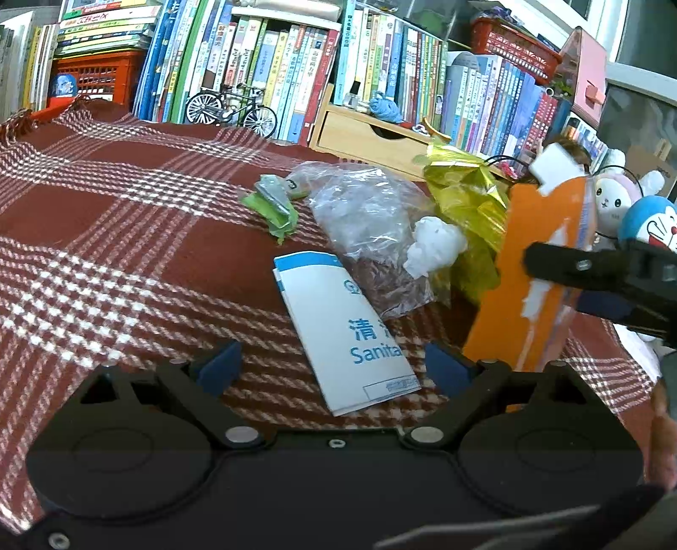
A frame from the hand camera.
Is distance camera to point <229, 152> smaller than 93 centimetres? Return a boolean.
true
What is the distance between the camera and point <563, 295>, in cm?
13 centimetres
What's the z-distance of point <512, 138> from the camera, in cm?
58 centimetres
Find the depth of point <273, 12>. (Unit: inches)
16 inches
